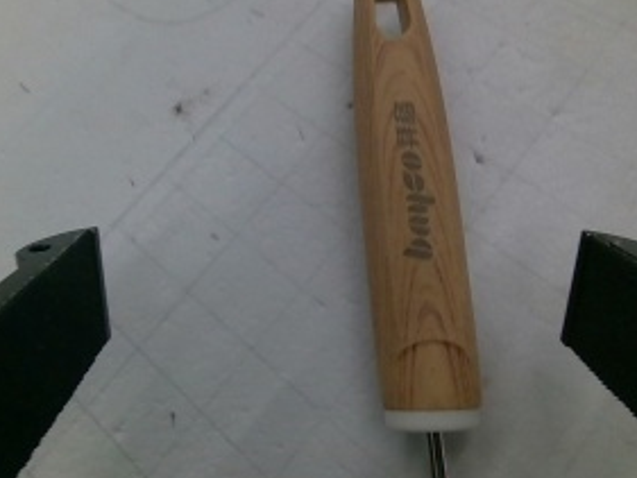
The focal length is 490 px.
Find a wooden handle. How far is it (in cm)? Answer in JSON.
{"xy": [425, 327], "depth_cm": 10.4}
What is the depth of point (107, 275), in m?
0.138
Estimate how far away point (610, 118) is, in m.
0.132
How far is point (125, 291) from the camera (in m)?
0.135
